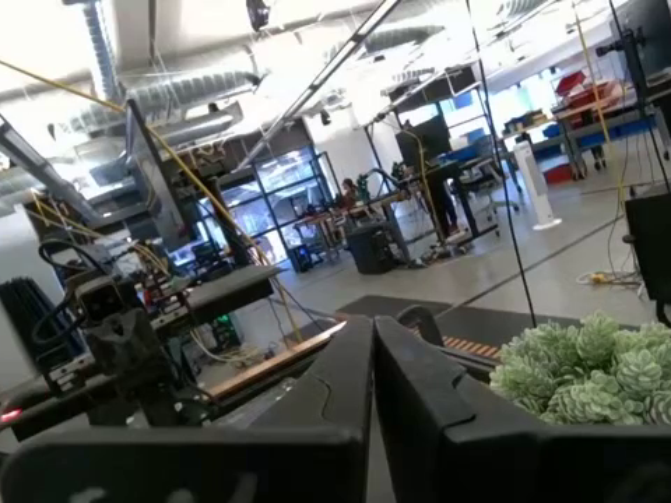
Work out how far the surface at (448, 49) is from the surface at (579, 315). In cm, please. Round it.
That's roughly 452 cm.

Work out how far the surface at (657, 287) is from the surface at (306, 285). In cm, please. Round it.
That's roughly 406 cm.

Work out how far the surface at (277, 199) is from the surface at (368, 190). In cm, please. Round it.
That's roughly 122 cm.

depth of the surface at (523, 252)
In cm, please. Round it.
Its depth is about 421 cm.

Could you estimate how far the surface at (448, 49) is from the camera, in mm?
It's about 5915 mm away.

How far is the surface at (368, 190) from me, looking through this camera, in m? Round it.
Its depth is about 5.86 m.

